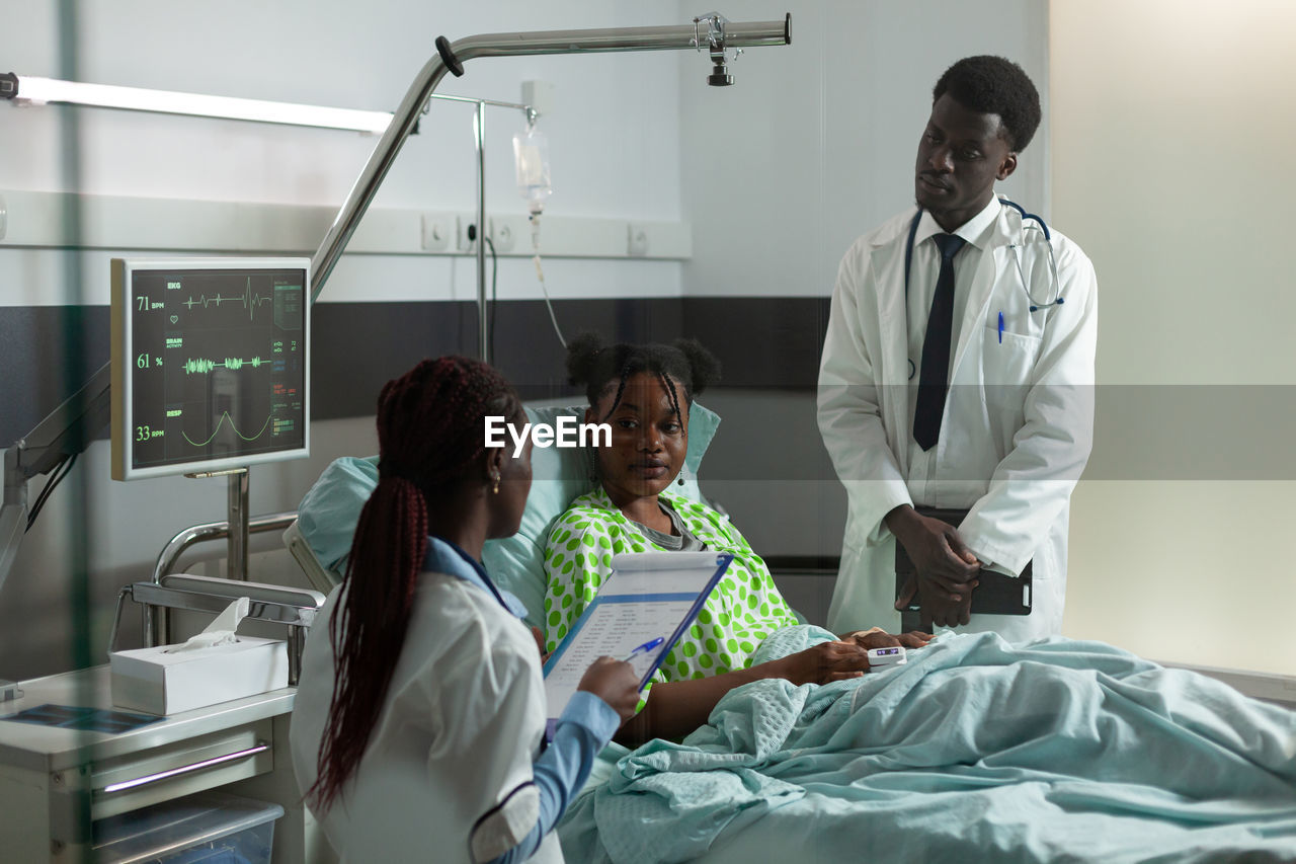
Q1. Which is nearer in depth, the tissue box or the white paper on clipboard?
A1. Looking at the tissue box and the white paper on clipboard, the camera sits closer to the white paper on clipboard.

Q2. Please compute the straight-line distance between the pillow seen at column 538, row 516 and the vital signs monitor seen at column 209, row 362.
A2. Measured point to point, the pillow seen at column 538, row 516 and the vital signs monitor seen at column 209, row 362 are 0.72 metres apart.

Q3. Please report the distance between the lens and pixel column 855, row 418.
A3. In camera coordinates, pixel column 855, row 418 has a depth of 2.71 metres.

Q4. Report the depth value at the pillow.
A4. The pillow sits 2.72 metres from the camera.

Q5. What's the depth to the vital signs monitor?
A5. The distance between the camera and the vital signs monitor comes out to 3.07 metres.

